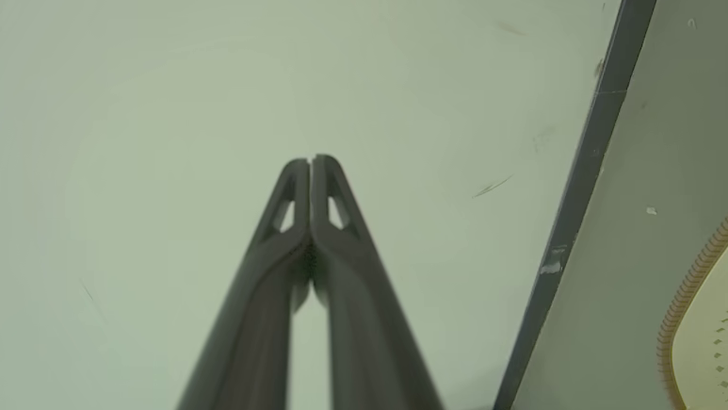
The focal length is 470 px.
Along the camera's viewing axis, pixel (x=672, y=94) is 0.568 m out.
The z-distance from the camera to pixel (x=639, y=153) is 0.636 m.
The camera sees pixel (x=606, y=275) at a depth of 0.739 m.
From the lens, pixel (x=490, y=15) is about 0.568 m away.
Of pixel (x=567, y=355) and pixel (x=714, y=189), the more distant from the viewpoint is pixel (x=567, y=355).
